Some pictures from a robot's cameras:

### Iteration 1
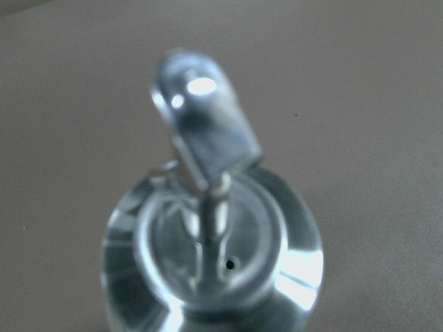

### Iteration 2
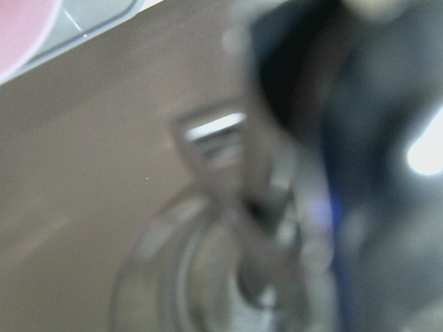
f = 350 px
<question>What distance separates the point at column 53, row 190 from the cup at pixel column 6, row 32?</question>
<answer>172 millimeters</answer>
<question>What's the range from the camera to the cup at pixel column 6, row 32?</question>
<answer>93 millimeters</answer>
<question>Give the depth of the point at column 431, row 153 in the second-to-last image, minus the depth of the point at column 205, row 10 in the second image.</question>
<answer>44 millimeters</answer>
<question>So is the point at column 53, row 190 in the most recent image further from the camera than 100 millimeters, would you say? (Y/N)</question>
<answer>Y</answer>
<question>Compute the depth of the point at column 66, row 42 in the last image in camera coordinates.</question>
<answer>170 millimeters</answer>
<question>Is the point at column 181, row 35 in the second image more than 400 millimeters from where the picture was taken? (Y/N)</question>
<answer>N</answer>
